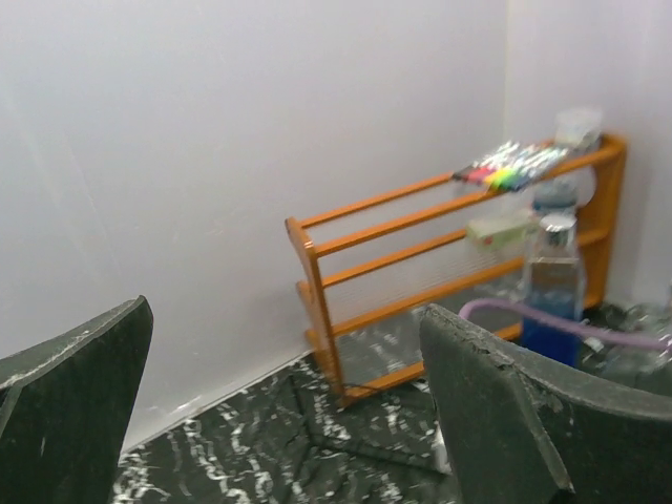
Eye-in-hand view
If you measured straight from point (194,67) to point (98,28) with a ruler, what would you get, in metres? 0.127 m
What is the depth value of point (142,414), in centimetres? 73.0 cm
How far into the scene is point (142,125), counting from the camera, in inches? 23.3 in
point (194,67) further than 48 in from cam no
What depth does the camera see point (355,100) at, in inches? 29.9 in
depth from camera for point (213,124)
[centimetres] 64.6 cm
